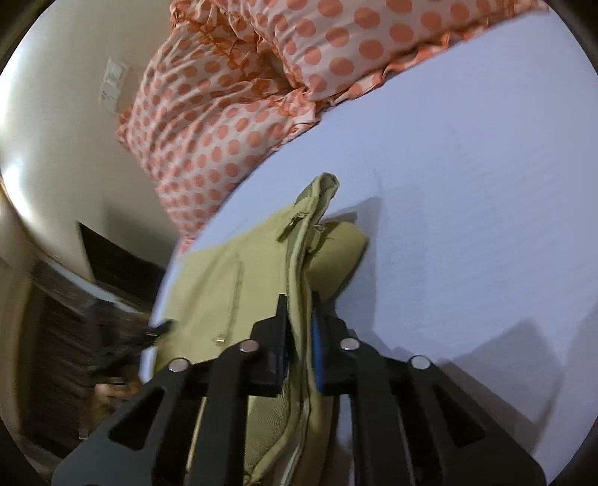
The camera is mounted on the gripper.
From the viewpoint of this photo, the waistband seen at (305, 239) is 12 centimeters away.
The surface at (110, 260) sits 79 centimeters from the camera.
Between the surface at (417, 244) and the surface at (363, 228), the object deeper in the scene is the surface at (363, 228).
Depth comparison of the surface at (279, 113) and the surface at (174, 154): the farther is the surface at (174, 154).
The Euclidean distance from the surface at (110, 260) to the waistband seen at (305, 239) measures 109 centimeters.
